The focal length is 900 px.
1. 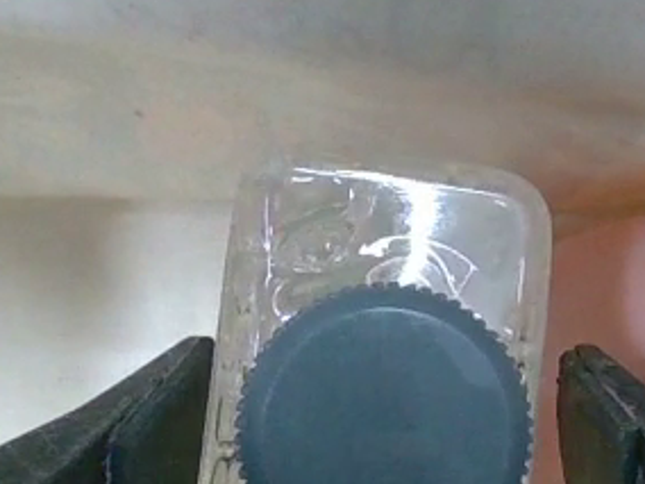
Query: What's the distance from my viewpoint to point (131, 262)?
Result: 29 cm
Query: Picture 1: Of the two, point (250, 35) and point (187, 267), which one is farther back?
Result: point (187, 267)
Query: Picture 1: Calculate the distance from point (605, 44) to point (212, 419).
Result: 8 cm
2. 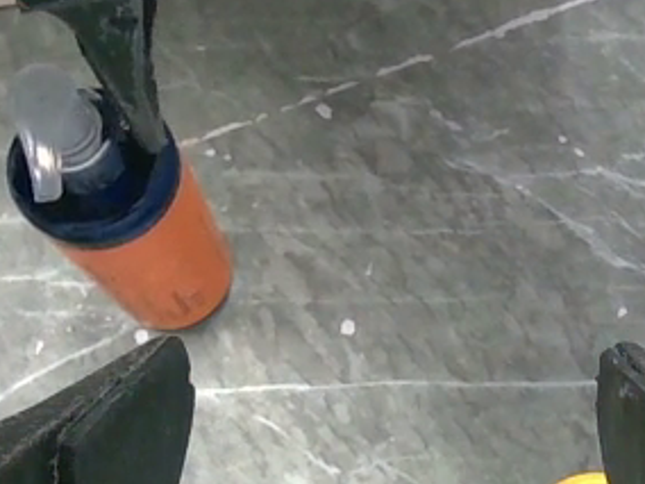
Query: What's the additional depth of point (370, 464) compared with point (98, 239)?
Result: 10 cm
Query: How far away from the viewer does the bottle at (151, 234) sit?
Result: 31 cm
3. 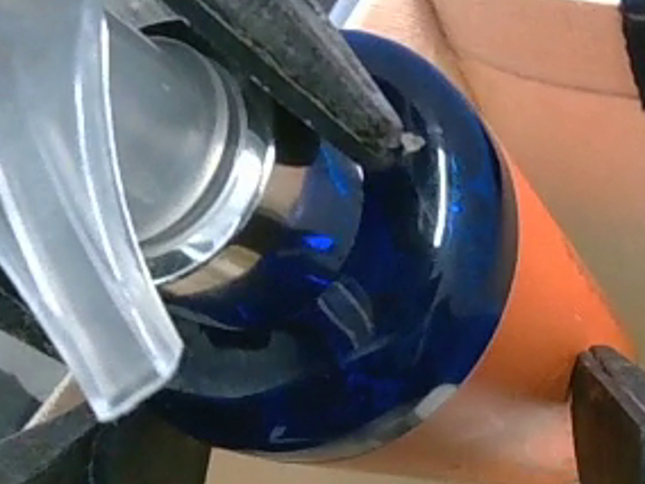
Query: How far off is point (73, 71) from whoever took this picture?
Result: 7 cm
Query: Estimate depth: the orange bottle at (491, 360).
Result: 11 cm
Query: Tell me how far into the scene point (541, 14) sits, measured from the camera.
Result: 15 cm
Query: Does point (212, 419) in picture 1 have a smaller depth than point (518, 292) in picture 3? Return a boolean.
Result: false
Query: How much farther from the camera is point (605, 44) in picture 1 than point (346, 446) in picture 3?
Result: 2 cm
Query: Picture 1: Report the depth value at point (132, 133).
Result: 23 cm
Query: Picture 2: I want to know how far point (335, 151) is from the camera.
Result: 45 cm
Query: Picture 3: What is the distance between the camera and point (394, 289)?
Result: 10 cm
